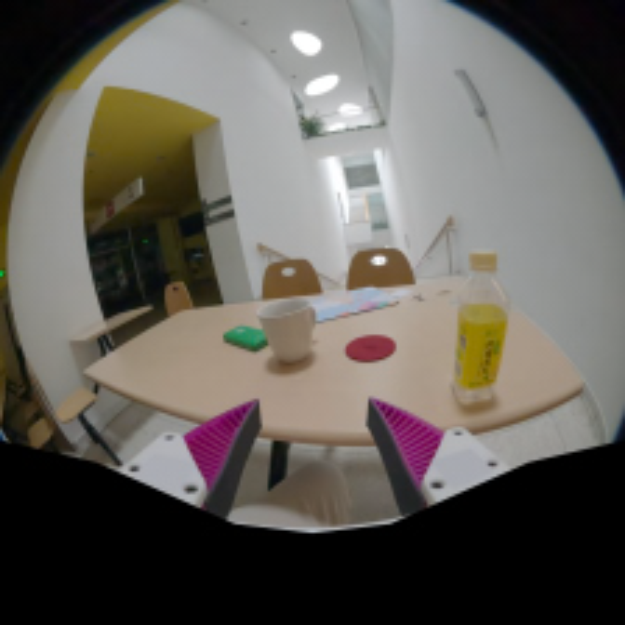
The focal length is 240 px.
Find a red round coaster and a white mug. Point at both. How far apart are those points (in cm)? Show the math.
Red round coaster: pixel (369, 347), depth ≈ 41.7 cm
White mug: pixel (288, 325), depth ≈ 38.1 cm
Offset in the image plane ≈ 14.3 cm
Depth offset = 41.7 - 38.1 = 3.6 cm
Total distance = sqrt(offset in the image plane^2 + depth offset^2) = sqrt(14.3^2 + 3.6^2) = 14.7 cm
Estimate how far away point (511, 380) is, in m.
0.234
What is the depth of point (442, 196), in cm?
340.9
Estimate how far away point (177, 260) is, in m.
7.144
